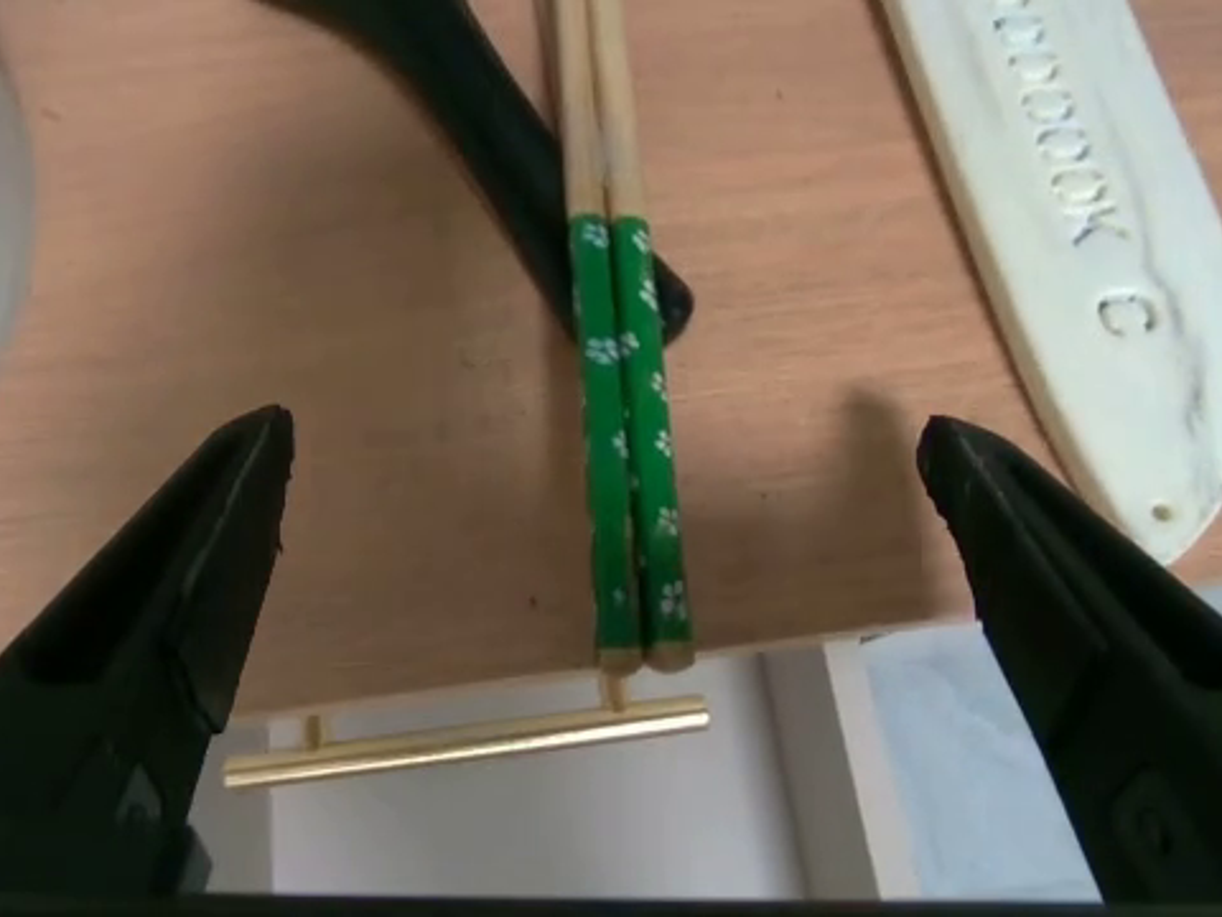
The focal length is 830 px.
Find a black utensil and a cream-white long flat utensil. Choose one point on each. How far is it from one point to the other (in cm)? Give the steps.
Black utensil: at (479, 141), depth: about 16.6 cm
Cream-white long flat utensil: at (1078, 240), depth: about 15.6 cm
Gap in the image plane: about 11.6 cm
Depth gap = 16.6 - 15.6 = 1.0 cm
Distance = sqrt(gap in the image plane^2 + depth gap^2) = sqrt(11.6^2 + 1.0^2) = 11.6 cm
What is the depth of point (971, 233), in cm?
16.2
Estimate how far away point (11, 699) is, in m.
0.073
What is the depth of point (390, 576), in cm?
15.6
